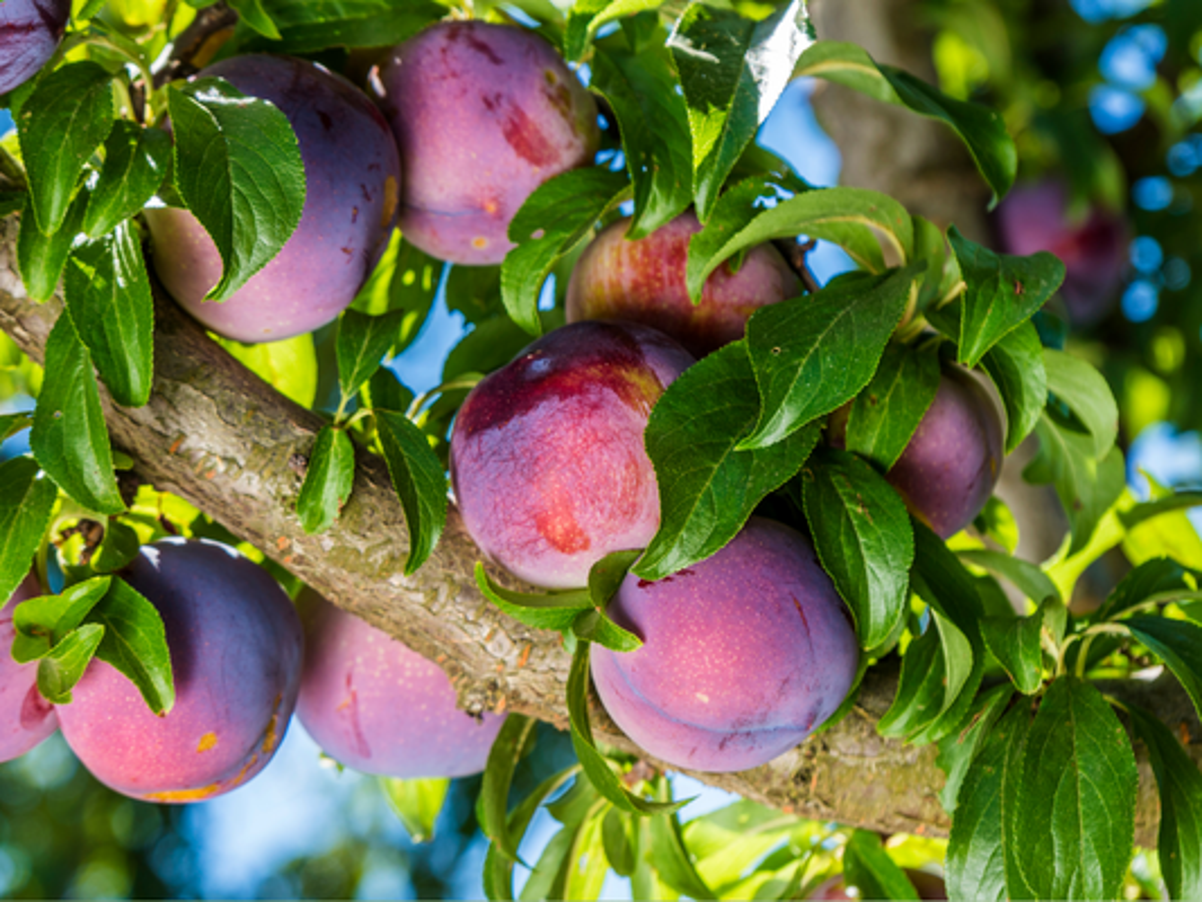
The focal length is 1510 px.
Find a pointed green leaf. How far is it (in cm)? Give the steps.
Position in the image: (235, 174)
Opposite edges: (213, 80), (260, 269)
Span in the image = sqrt((260 - 213)**2 + (269 - 80)**2) = 195 px
True span ~ 3.5 cm
Distance = focal length * true span / span in the image = 1510 * 3.5 / 195 = 27.1 cm
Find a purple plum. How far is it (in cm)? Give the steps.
Position in the image: (323, 222)
Opposite edges: (235, 339), (352, 86)
Span in the image = sqrt((352 - 235)**2 + (339 - 86)**2) = 279 px
True span ~ 5.7 cm
Distance = focal length * true span / span in the image = 1510 * 5.7 / 279 = 30.8 cm
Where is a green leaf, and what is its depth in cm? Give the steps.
Position in the image: (711, 461)
Opposite edges: (677, 571), (743, 341)
Span in the image = sqrt((743 - 677)**2 + (571 - 341)**2) = 239 px
True span ~ 4.3 cm
Distance = focal length * true span / span in the image = 1510 * 4.3 / 239 = 27.2 cm
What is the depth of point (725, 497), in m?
0.27
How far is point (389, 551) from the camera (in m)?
0.31
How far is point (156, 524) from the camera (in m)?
0.35
